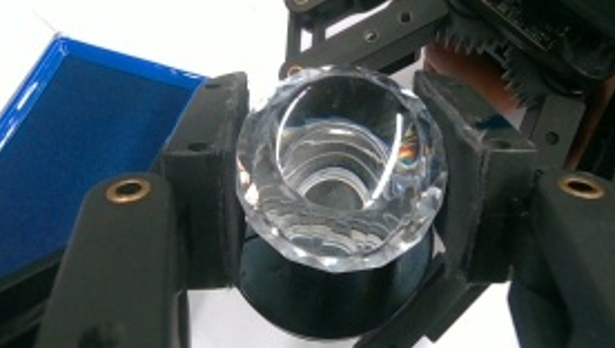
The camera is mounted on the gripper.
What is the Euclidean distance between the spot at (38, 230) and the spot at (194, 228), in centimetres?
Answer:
14.5 centimetres
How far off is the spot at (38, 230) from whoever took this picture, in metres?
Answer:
0.197 metres
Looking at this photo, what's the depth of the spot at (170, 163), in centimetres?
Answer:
8.0 centimetres
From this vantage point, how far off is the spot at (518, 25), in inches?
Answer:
4.6 inches
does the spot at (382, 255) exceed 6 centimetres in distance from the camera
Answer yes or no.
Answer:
yes
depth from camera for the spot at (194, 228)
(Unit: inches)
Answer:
3.3 inches
